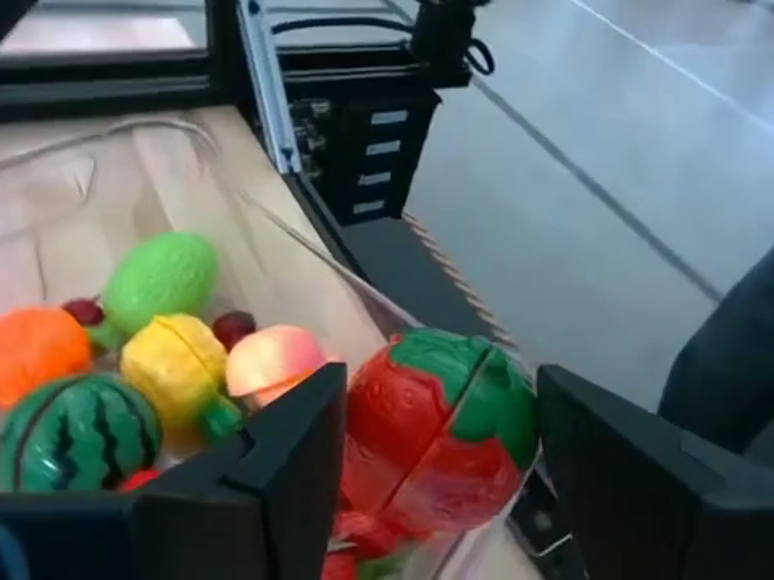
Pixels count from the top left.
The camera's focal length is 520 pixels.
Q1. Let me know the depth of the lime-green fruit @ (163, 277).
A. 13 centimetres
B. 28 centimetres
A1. B

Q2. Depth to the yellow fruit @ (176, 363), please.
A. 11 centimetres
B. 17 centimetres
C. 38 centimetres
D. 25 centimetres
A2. D

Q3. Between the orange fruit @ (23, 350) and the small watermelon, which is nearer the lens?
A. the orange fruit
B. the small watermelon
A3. B

